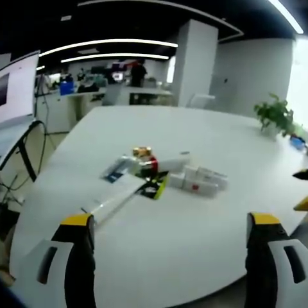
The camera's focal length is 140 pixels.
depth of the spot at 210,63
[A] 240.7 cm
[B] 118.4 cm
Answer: [A] 240.7 cm
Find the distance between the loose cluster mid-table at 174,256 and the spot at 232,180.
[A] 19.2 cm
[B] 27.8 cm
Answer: [B] 27.8 cm
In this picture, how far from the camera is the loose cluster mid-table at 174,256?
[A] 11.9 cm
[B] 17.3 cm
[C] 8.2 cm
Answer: [B] 17.3 cm
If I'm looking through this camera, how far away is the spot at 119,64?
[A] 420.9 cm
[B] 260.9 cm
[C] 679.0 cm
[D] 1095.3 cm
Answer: [A] 420.9 cm
